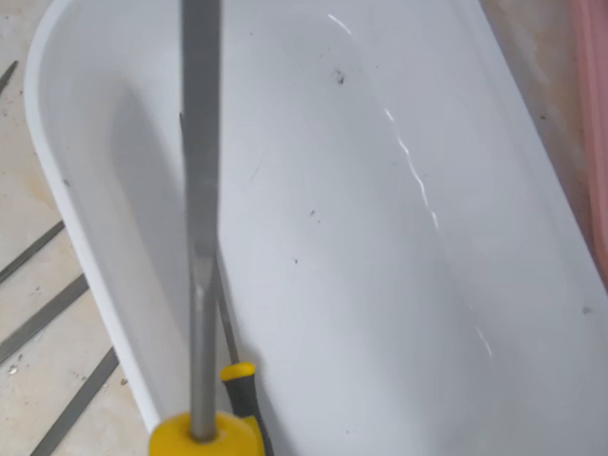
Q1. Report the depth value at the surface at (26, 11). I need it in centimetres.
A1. 23.6

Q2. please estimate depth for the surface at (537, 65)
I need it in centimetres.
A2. 27.0

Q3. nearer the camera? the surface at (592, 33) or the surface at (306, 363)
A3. surface at (306, 363)

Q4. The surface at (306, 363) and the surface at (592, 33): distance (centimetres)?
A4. 19.5

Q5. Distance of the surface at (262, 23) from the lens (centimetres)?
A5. 24.5

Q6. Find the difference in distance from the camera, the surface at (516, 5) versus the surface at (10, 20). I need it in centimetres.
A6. 3.7

